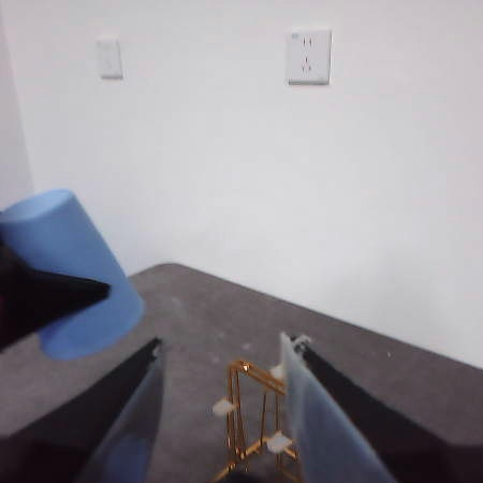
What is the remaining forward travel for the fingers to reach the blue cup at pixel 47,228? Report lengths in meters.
~0.223 meters
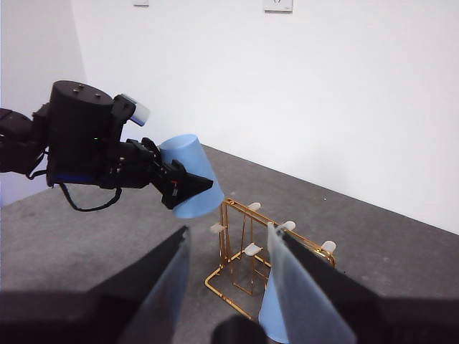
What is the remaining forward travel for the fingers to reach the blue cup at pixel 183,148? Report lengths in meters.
~0.302 meters
